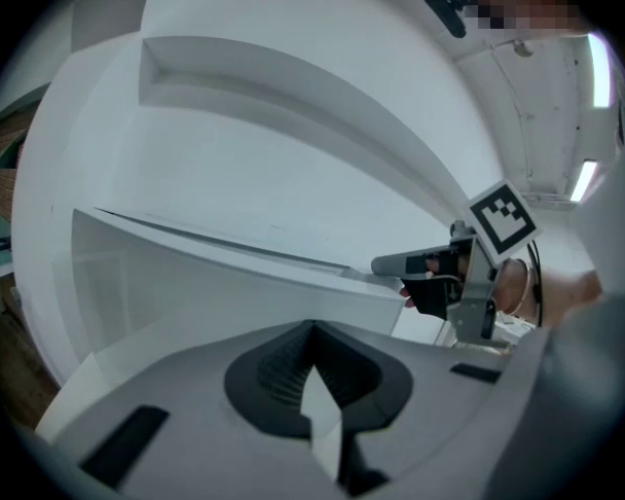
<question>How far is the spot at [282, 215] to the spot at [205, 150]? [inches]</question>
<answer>~11.7 inches</answer>
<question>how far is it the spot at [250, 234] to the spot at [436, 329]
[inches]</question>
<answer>About 61.7 inches, straight-line.</answer>
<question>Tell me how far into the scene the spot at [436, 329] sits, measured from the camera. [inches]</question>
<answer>40.8 inches, roughly.</answer>
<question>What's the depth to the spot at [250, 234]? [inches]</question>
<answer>16.9 inches, roughly.</answer>
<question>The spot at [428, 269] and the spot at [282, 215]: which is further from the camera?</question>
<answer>The spot at [282, 215], I'd say.</answer>
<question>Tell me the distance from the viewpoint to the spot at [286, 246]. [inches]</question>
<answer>Approximately 18.7 inches.</answer>
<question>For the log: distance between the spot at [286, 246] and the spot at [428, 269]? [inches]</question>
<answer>15.5 inches</answer>
